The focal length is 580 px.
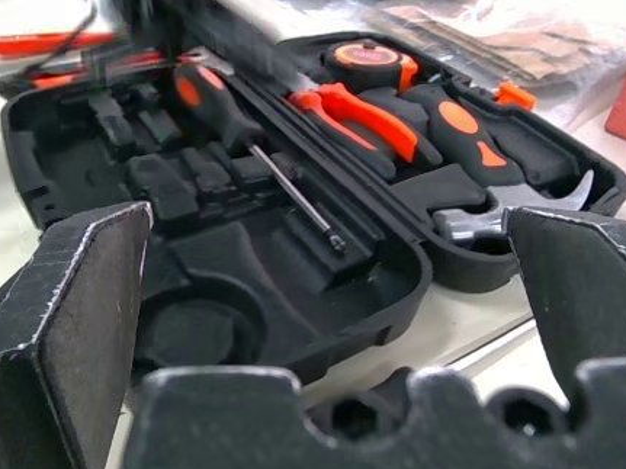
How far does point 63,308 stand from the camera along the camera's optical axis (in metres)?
0.06

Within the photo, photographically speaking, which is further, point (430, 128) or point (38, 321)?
point (430, 128)

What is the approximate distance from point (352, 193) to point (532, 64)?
28.4cm

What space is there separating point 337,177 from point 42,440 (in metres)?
0.23

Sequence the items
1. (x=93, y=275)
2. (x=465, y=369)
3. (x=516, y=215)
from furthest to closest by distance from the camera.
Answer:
1. (x=465, y=369)
2. (x=516, y=215)
3. (x=93, y=275)

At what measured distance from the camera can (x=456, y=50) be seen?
483 millimetres

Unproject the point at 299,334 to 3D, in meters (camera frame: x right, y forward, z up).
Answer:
(-0.005, 0.221, -0.038)

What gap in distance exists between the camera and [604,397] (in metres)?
0.05

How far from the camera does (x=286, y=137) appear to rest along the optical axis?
308 mm

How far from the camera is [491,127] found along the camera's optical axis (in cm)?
35.4

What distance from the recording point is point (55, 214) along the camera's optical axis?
253 mm

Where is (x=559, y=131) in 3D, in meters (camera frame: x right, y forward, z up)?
(0.147, 0.344, 0.062)

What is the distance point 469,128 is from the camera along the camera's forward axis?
1.114ft

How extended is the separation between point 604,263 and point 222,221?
0.22m

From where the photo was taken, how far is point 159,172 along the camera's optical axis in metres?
0.29

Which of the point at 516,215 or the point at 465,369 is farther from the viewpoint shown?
the point at 465,369

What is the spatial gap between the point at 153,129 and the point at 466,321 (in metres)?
0.20

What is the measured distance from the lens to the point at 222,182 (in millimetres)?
287

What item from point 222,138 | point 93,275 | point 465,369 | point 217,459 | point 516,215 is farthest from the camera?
point 222,138

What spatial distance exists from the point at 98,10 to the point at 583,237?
1.016 feet

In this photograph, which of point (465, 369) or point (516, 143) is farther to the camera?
point (516, 143)

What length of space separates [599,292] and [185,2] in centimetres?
30.1

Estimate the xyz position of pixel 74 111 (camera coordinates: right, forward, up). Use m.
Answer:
(-0.139, 0.327, 0.072)
